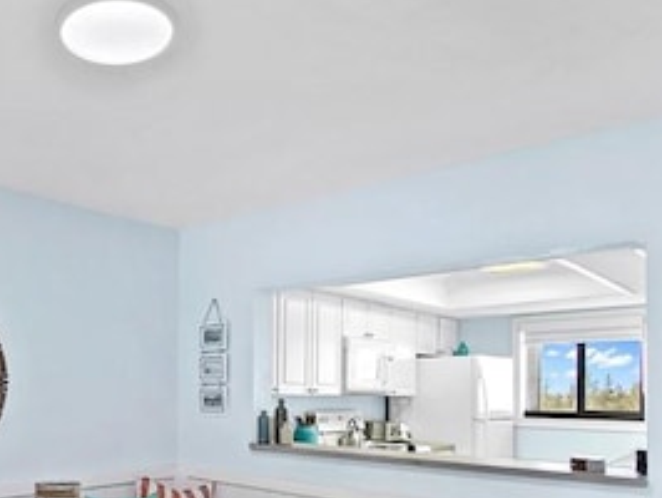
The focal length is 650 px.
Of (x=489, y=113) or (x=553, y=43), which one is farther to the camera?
(x=489, y=113)

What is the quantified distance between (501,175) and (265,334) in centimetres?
144

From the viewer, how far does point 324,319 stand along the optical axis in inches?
173

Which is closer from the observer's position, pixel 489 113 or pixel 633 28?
pixel 633 28

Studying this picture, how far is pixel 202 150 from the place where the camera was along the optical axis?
284cm

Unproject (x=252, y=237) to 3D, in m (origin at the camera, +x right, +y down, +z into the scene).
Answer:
(-0.49, -0.05, 3.85)

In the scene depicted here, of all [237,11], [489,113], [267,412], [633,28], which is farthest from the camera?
[267,412]

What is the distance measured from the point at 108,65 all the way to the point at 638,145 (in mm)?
1974

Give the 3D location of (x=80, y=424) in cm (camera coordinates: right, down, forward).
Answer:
(-135, 94, 323)

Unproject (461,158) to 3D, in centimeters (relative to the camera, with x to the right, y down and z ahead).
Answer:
(50, -35, 321)

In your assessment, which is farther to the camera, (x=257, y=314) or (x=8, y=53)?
(x=257, y=314)

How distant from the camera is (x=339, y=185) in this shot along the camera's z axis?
3498mm

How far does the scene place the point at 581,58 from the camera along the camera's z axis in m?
2.39

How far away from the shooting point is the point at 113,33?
186 centimetres

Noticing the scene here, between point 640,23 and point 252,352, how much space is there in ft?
7.48

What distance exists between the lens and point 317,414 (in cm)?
470

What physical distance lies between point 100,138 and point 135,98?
1.27 ft

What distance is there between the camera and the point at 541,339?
242 inches

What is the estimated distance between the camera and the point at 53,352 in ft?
10.4

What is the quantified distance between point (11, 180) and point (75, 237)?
1.75 feet

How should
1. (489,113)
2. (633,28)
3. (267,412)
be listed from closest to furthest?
(633,28)
(489,113)
(267,412)

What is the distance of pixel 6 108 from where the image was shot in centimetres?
224

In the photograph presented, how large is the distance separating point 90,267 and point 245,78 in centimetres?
169
